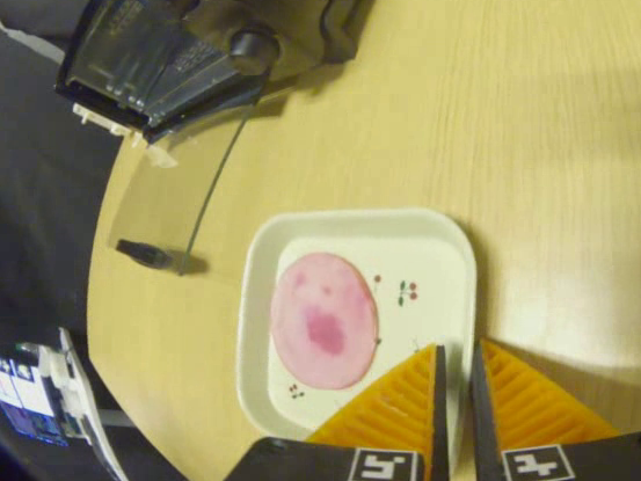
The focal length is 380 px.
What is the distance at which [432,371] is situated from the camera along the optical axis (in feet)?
0.394

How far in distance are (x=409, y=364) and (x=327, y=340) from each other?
63mm

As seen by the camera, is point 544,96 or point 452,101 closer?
point 544,96

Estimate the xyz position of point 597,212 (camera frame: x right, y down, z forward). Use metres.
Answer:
(0.102, -0.010, 0.110)

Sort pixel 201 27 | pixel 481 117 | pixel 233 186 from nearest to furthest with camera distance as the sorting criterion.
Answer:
1. pixel 481 117
2. pixel 201 27
3. pixel 233 186

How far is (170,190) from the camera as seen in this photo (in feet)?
1.334

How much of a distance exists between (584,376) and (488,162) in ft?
0.367

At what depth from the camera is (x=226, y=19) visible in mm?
191

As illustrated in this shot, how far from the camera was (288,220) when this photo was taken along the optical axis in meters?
0.209

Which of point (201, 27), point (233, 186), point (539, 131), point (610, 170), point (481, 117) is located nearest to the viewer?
point (610, 170)

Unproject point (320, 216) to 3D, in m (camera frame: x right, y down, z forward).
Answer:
(0.000, -0.014, 0.192)

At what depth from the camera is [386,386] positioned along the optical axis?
116 mm

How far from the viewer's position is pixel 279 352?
206 mm

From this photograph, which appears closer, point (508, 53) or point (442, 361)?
point (442, 361)

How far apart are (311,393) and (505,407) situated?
0.120 m

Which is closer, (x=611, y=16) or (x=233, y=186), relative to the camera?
(x=611, y=16)

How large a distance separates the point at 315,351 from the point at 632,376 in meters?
0.147

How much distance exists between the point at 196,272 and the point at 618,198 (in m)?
0.309

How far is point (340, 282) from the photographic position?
0.186 metres

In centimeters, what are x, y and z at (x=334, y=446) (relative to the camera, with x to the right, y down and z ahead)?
(-0.2, 5.5, 7.6)

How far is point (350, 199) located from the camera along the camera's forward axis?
203mm

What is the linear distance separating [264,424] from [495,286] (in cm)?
15.7

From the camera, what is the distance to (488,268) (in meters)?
0.139
